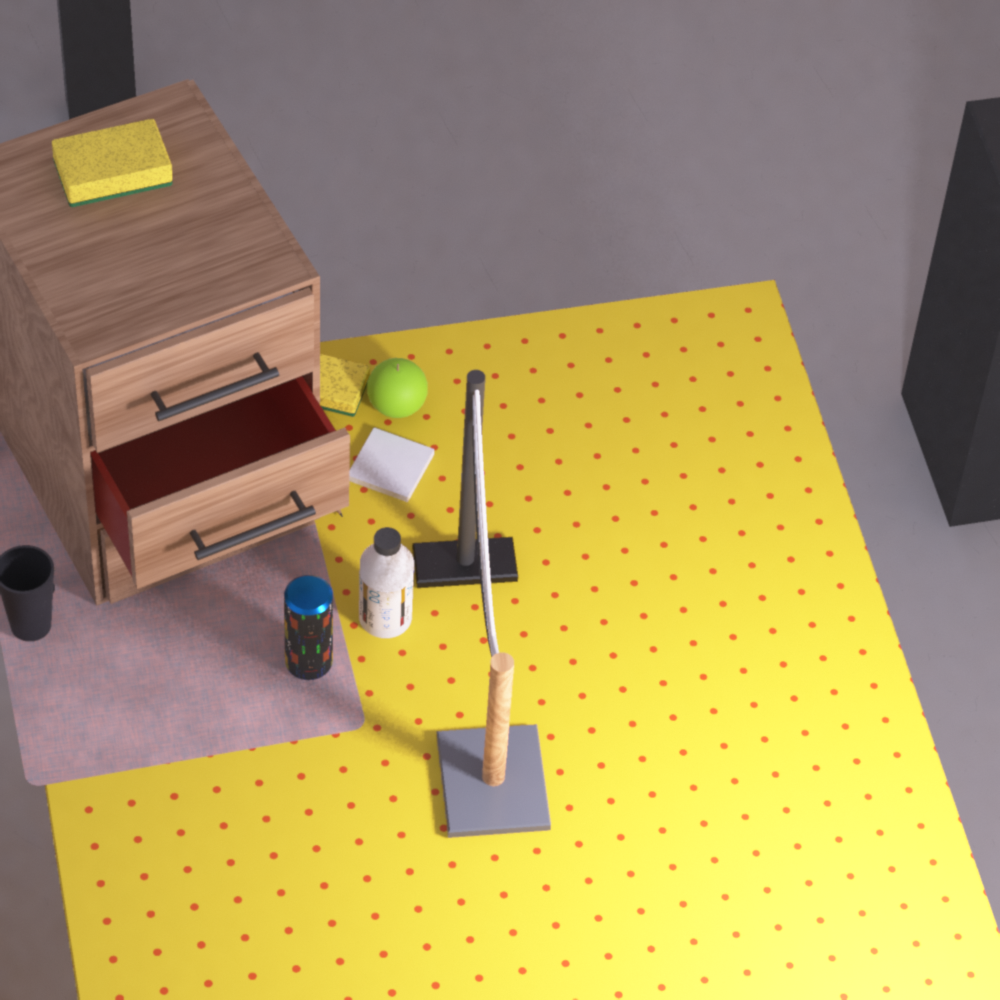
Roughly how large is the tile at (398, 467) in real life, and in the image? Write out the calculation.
Real size ≈ 7.8 cm
Edge pixels: (359, 453), (421, 475)
Apparent size = √((421 − 359)² + (475 − 453)²) = 66 px
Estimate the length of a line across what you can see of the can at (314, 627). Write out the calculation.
Real size ≈ 5.2 cm
Edge pixels: (284, 627), (332, 627)
Apparent size = 332 − 284 = 48 px
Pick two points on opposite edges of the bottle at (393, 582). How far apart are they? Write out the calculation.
Real size ≈ 5.7 cm
Edge pixels: (360, 581), (412, 583)
Apparent size = √((412 − 360)² + (583 − 581)²) = 52 px
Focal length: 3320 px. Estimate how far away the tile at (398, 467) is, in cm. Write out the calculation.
Depth = focal length × real size ÷ apparent size = 3320 × 7.8 ÷ 66 = 392.4 cm
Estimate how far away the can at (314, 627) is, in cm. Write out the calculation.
Depth = focal length × real size ÷ apparent size = 3320 × 5.2 ÷ 48 = 359.7 cm
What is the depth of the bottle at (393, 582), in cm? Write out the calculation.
Depth = focal length × real size ÷ apparent size = 3320 × 5.7 ÷ 52 = 363.9 cm
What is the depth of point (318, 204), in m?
5.325
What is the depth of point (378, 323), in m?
5.182
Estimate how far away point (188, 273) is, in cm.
345.7
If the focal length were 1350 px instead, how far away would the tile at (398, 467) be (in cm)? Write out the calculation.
Depth = focal length × real size ÷ apparent size = 1350 × 7.8 ÷ 66 = 159.5 cm
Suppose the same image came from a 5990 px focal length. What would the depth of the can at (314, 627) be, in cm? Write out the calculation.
Depth = focal length × real size ÷ apparent size = 5990 × 5.2 ÷ 48 = 648.9 cm
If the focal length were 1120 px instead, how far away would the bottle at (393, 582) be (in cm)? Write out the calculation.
Depth = focal length × real size ÷ apparent size = 1120 × 5.7 ÷ 52 = 122.8 cm
